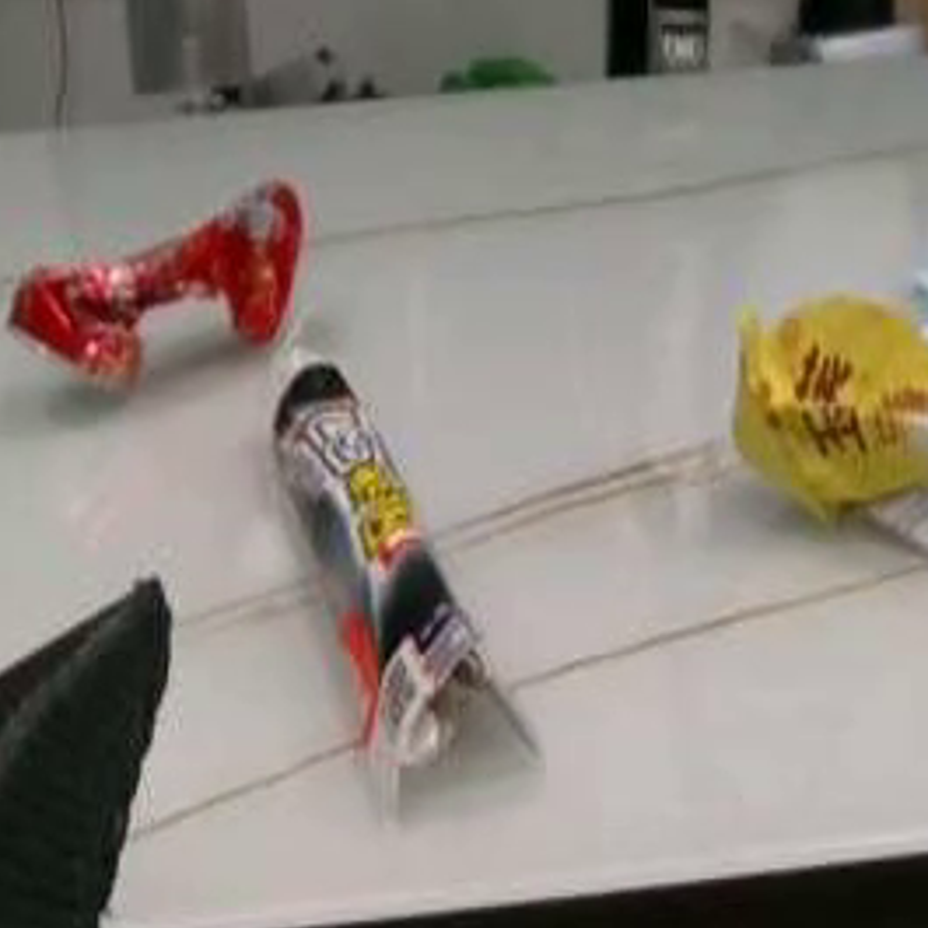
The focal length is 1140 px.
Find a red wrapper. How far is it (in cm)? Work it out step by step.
Position in the image: (239, 257)
Edges: (45, 346), (298, 252)
Span in pixels = √((298 − 45)² + (346 − 252)²) = 270 px
Actual span ≈ 10.9 cm
Depth = focal length × actual span / span in pixels = 1140 × 10.9 / 270 = 46.0 cm
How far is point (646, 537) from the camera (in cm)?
37.6
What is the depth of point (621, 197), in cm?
68.2
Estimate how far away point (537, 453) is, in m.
0.429
